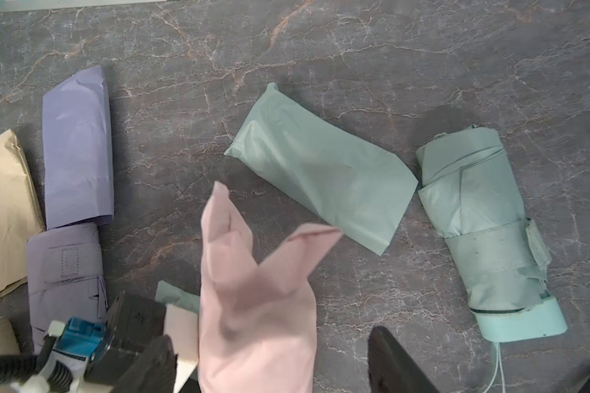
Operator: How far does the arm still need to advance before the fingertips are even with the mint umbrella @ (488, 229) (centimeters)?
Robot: That'd be 13.0 cm.
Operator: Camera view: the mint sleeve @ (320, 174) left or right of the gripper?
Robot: Easy: right.
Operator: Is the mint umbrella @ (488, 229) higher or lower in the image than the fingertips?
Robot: The mint umbrella @ (488, 229) is higher in the image.
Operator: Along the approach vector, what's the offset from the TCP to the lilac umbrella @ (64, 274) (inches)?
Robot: Approximately 6.2 in.
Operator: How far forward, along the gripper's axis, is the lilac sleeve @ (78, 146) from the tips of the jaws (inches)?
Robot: That'd be 9.6 in.
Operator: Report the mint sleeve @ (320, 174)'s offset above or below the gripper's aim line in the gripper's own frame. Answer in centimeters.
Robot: You'd move 2.1 cm down.
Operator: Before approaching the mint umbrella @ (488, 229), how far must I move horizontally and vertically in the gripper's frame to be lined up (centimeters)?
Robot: It's 17.1 cm right and 3.7 cm down.
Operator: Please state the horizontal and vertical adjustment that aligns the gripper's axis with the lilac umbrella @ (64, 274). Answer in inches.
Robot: Shift 7.7 in left and 4.1 in down.
